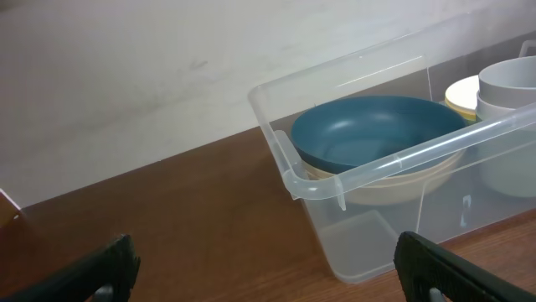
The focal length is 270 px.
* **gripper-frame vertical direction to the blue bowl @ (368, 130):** Down.
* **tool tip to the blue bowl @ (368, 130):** 35.7 centimetres.
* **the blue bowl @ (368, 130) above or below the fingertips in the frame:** Above.
